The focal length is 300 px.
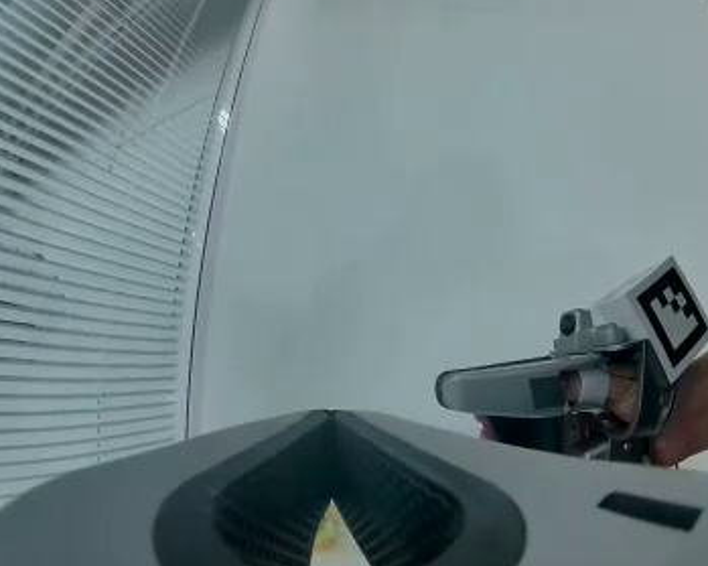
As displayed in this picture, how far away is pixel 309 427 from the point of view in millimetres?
95

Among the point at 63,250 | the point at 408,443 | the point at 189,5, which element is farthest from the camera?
the point at 189,5

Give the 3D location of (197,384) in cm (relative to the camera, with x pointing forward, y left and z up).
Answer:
(54.0, 29.9, -20.1)

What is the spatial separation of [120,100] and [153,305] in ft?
1.152

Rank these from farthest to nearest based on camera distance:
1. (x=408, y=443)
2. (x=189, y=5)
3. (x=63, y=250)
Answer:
(x=189, y=5) → (x=63, y=250) → (x=408, y=443)

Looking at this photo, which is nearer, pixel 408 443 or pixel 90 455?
pixel 408 443

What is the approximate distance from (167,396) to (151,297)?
179 millimetres

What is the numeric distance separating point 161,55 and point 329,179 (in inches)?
16.88

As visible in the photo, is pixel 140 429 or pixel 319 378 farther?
pixel 319 378

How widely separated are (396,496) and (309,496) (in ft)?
0.107

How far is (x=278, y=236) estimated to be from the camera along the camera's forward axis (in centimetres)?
65.3

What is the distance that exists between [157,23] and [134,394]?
0.678m

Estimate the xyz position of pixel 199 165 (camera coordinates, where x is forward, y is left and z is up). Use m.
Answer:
(0.549, 0.312, 0.237)

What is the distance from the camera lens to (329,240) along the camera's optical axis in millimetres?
625

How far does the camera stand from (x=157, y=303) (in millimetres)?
466

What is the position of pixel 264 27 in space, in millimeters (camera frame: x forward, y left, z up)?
(676, 247, 721)

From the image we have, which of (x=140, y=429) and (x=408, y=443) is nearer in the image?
(x=408, y=443)

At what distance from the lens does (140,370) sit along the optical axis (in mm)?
429

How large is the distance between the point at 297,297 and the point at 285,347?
10.7 centimetres

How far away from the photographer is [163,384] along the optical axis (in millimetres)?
467

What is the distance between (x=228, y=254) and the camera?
638mm

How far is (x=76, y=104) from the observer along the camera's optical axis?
12.00 inches

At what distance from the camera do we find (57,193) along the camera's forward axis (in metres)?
0.303
